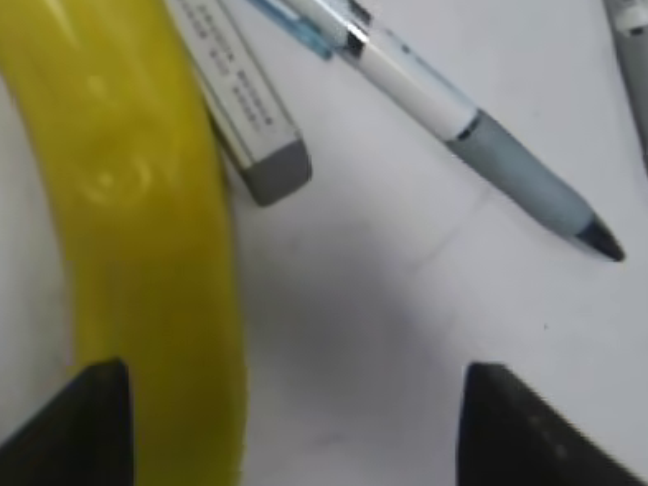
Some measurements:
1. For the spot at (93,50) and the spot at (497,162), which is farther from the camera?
The spot at (497,162).
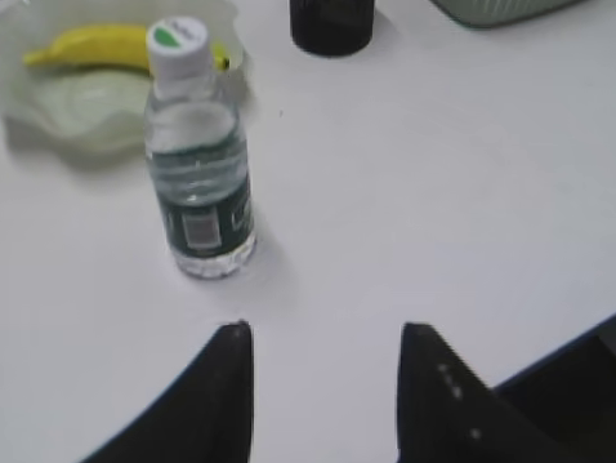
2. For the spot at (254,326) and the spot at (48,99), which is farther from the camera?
The spot at (48,99).
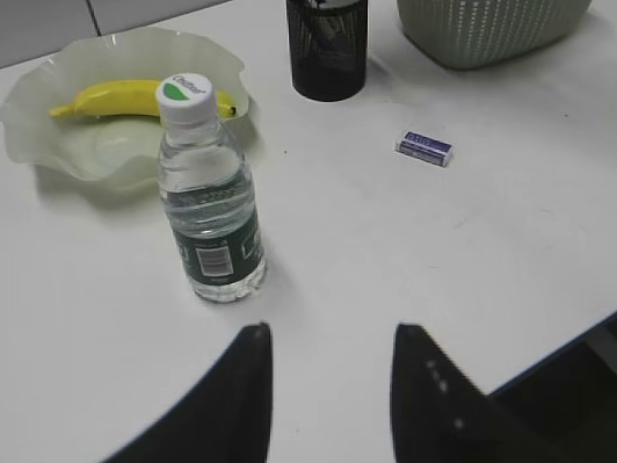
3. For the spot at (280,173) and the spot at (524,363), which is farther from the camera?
The spot at (280,173).
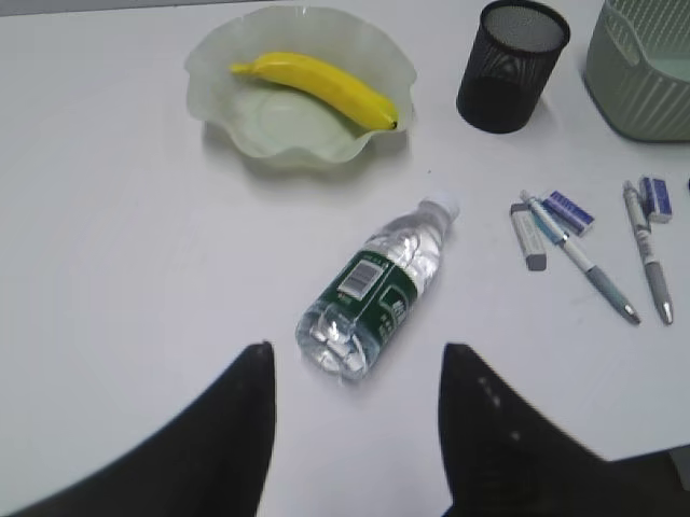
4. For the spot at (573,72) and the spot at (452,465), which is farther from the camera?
The spot at (573,72).
